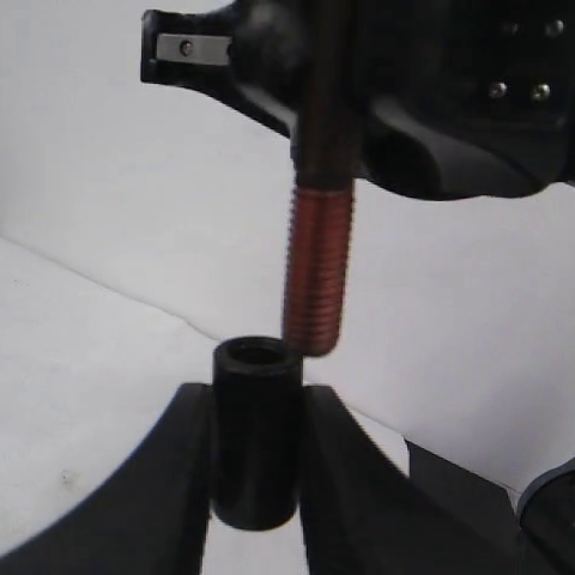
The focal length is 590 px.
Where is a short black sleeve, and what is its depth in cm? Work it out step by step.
Pixel: (256, 447)
Opposite edges: (258, 337), (258, 531)
Size in the image = 531 - 337 = 194 px
Actual size ≈ 3.6 cm
Distance = focal length × actual size / size in the image = 590 × 3.6 / 194 = 10.9 cm
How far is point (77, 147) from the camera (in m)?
0.694
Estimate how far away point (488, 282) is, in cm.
60.7
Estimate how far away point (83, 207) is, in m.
0.723
